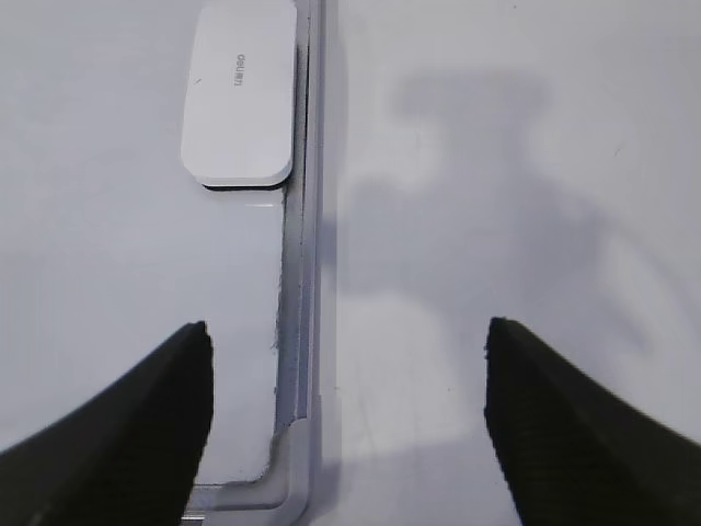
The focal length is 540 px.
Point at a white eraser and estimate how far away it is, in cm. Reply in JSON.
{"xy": [239, 101], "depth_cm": 30.6}
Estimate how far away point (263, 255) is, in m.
0.30
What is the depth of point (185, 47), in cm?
36.3
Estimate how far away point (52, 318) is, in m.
0.28
